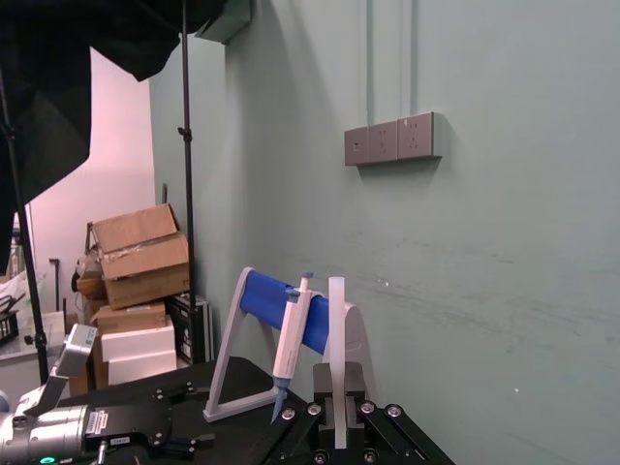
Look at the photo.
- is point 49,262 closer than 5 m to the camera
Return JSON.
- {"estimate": true}
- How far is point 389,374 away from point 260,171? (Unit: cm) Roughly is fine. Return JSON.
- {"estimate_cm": 80}
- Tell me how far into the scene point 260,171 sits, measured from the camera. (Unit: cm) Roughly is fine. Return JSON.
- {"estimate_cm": 135}
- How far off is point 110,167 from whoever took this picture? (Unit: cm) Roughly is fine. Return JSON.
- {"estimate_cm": 238}
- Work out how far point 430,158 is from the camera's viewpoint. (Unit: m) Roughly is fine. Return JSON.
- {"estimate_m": 0.79}
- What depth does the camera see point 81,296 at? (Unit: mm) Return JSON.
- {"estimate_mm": 2262}
